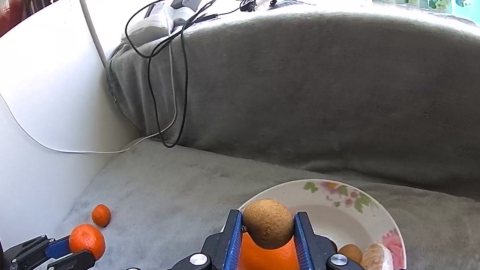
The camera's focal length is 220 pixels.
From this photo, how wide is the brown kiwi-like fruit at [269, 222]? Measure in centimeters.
2.4 cm
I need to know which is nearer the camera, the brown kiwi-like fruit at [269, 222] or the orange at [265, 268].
the brown kiwi-like fruit
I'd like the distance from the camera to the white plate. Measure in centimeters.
21.8 cm
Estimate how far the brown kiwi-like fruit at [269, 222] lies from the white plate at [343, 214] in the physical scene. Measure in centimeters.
13.7 cm
